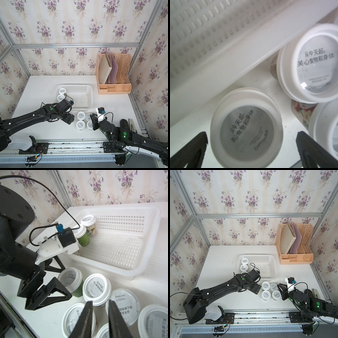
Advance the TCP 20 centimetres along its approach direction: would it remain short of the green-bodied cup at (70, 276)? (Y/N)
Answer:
N
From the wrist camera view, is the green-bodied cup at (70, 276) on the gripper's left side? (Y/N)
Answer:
Y
